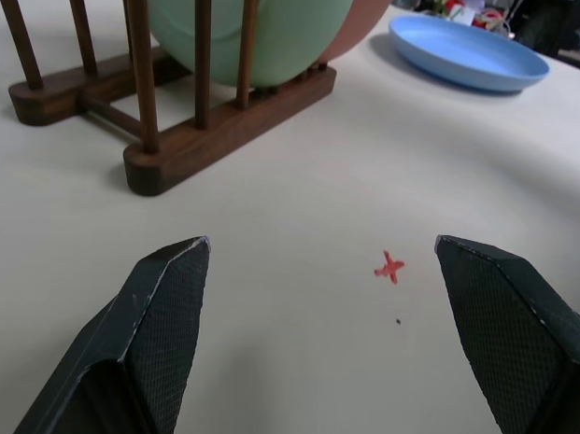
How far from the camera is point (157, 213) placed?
0.189 m

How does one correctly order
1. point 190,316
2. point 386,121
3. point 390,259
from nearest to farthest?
point 190,316
point 390,259
point 386,121

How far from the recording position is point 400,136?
0.293 meters

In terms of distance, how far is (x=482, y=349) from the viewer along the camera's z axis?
3.15 inches

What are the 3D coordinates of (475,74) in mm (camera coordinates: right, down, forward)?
(194, -150, 381)

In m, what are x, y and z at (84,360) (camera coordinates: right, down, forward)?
(-0.032, 0.023, 0.057)

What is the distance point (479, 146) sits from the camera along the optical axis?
305 millimetres

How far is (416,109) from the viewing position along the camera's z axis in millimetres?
336

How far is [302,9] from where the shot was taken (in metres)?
0.202

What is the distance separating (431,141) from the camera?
0.296 m

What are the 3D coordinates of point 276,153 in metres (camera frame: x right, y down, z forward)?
(-0.009, -0.043, 0.248)

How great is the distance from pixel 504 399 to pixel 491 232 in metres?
0.174

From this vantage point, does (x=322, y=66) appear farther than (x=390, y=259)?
Yes

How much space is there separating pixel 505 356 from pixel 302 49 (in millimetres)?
201

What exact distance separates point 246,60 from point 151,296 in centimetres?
18.7

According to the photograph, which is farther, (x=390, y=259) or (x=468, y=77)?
(x=468, y=77)

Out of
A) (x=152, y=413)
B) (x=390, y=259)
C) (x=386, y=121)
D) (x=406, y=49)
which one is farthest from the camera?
(x=406, y=49)

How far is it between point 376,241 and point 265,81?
0.132m

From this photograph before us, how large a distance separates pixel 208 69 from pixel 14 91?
0.123 metres

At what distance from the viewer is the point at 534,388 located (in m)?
0.064

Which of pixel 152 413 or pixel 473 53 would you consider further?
pixel 473 53

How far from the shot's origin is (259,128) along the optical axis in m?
0.256

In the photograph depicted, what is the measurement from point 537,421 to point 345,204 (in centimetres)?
16.2
